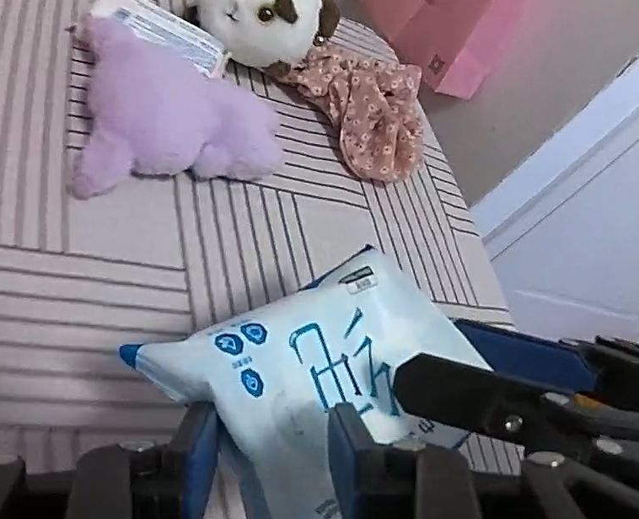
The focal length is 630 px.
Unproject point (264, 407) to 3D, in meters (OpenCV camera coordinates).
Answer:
(-0.014, 0.038, 0.160)

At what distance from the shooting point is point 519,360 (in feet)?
0.740

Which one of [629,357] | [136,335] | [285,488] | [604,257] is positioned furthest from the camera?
[604,257]

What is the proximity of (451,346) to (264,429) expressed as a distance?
91 mm

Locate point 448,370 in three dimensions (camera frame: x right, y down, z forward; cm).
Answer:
(3.8, 3.2, 18.1)

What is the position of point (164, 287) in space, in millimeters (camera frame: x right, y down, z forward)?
(-66, 12, 265)

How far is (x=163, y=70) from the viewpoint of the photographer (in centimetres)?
28.5

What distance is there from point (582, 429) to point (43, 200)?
225mm

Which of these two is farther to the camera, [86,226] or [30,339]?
[86,226]

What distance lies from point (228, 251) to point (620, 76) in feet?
2.272

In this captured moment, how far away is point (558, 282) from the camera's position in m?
1.225

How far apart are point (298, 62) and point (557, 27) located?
0.631 metres

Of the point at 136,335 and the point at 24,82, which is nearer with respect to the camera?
the point at 136,335

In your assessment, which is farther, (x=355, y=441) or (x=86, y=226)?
(x=86, y=226)

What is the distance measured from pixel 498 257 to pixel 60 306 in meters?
0.968

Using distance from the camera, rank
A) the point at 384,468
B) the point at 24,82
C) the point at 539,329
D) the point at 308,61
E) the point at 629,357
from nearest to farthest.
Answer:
the point at 384,468 → the point at 629,357 → the point at 24,82 → the point at 308,61 → the point at 539,329

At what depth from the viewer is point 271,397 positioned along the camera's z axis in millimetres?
163

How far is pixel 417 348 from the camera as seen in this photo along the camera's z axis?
0.711ft

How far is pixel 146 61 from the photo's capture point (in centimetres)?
28.3

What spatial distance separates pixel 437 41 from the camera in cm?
93.5

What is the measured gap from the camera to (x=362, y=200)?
38.0cm

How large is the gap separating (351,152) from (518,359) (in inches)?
7.60

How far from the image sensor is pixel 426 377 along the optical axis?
0.605ft
